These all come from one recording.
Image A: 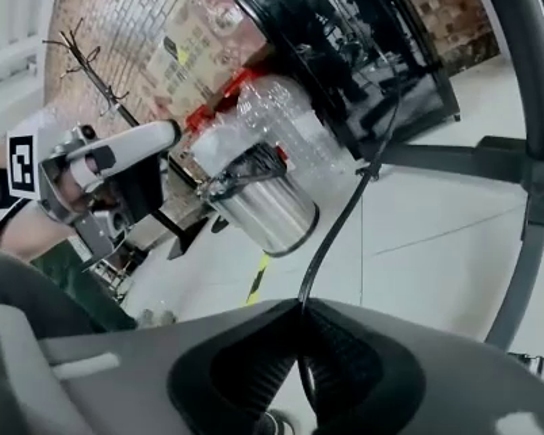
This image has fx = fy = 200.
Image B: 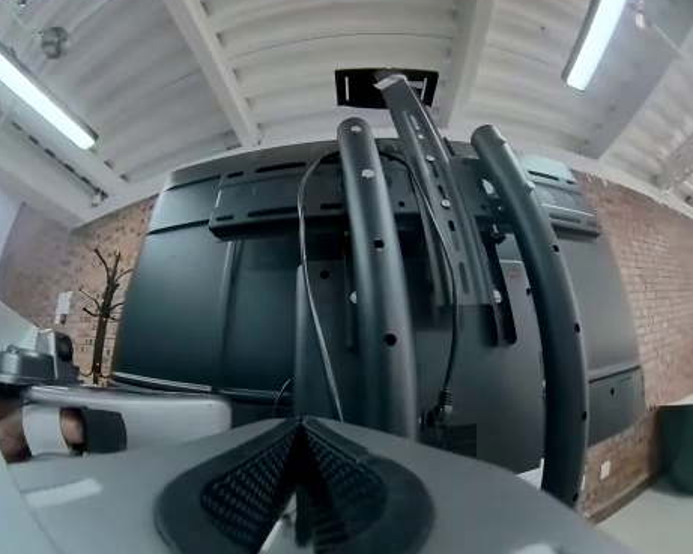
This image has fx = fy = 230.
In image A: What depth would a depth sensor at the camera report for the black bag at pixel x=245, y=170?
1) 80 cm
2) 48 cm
2) 48 cm
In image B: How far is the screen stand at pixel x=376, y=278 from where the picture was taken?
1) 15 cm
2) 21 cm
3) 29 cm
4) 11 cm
2) 21 cm
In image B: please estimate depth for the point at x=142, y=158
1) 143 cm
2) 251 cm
1) 143 cm
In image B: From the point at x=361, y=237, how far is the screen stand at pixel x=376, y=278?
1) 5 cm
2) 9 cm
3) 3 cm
1) 5 cm
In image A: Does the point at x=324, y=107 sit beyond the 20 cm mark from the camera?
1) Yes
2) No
1) Yes
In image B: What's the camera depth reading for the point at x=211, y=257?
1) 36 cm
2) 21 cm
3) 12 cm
1) 36 cm
